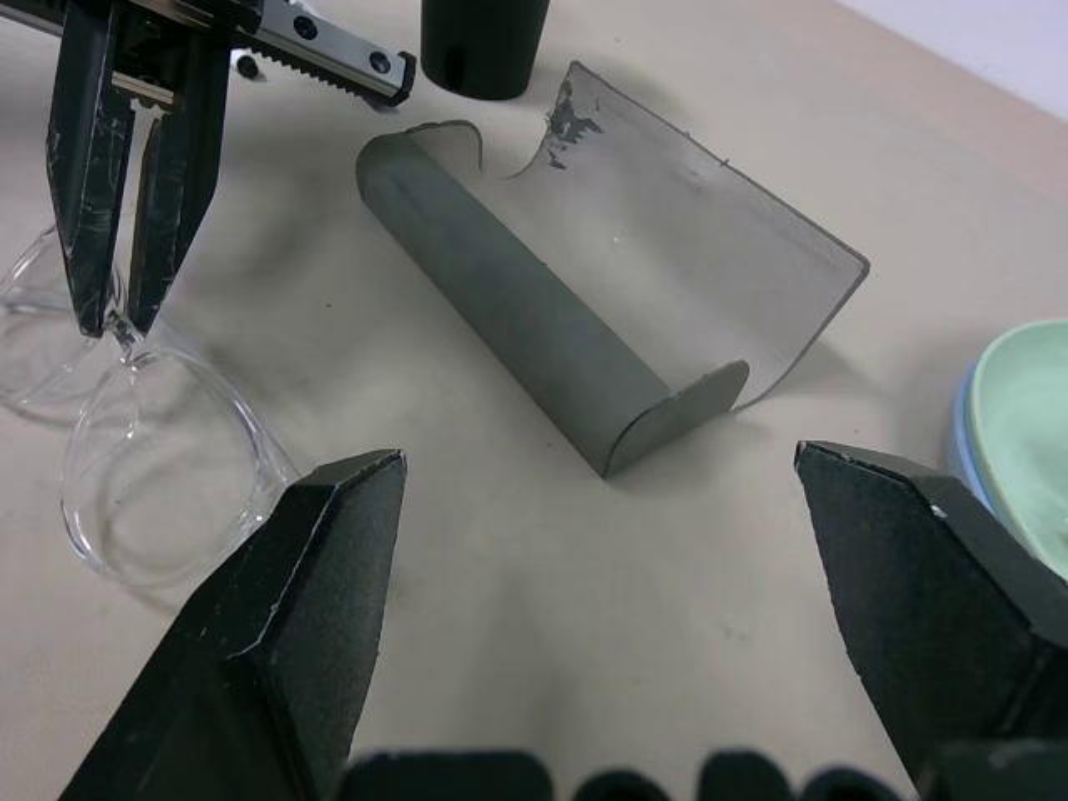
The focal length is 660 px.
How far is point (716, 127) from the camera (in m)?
0.347
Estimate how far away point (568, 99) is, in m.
0.238
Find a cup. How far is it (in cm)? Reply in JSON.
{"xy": [484, 42], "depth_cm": 28.2}
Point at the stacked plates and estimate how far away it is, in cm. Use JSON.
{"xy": [1018, 444], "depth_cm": 21.8}
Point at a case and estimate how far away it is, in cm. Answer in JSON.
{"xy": [576, 332], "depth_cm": 18.2}
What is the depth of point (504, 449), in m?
0.178
